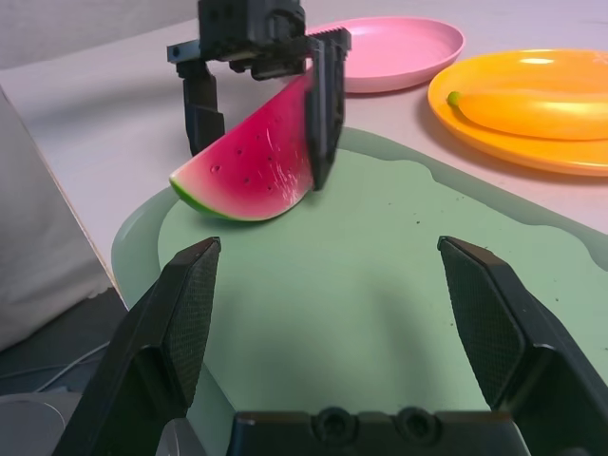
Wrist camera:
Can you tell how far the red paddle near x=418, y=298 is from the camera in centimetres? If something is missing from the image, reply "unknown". unknown
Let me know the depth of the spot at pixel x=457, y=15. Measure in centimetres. 50.9 centimeters
